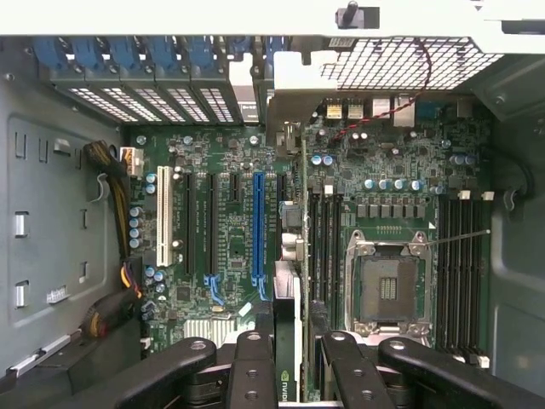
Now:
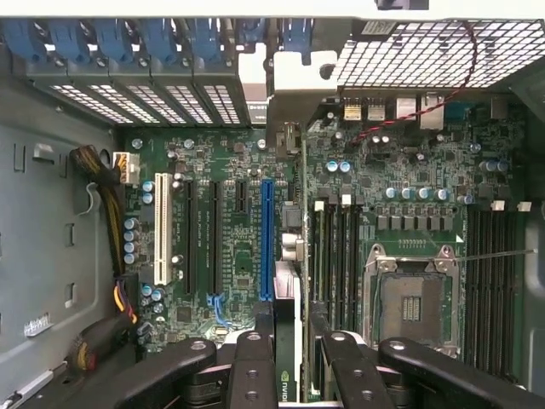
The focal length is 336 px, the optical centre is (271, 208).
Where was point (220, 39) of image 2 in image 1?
[213, 50]
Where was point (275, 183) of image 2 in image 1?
[265, 175]
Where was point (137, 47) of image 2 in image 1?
[143, 56]
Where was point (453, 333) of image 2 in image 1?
[426, 311]
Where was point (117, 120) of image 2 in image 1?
[124, 119]
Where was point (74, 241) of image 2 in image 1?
[86, 225]
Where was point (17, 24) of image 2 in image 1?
[45, 39]
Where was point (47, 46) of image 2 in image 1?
[68, 55]
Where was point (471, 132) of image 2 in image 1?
[442, 129]
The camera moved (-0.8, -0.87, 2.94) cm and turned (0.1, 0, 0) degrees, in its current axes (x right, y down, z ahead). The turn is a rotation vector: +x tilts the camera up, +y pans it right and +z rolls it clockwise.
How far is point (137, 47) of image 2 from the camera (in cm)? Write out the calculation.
Match in image 1: (143, 56)
Lens distortion: small
Corrected for the turn = (143, 56) rotated by (-0.1, 0, 0) degrees = (143, 57)
Parallax in y = 57 - 47 = 10 px
Pixels from centre = 57 - 208 = -151 px
Depth = (focal length · move down - pixels from centre · move ahead) / parallax = (336 · (-0.87) - (-151) · 2.94) / 10 = (-292.32 - (-443.94)) / 10 = 151.62 / 10 = 15.2 cm
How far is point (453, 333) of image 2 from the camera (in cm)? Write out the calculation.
Match in image 1: (426, 311)
Lens distortion: small
Corrected for the turn = (426, 311) rotated by (-0.1, 0, 0) degrees = (426, 312)
Parallax in x = 426 - 453 = -27 px
Pixels from centre = 426 - 271 = 155 px
Depth = (focal length · move right - pixels from centre · move ahead) / parallax = (336 · (-0.8) - 155 · 2.94) / (-27) = (-268.8 - 455.7) / (-27) = -724.5 / (-27) = 26.8 cm
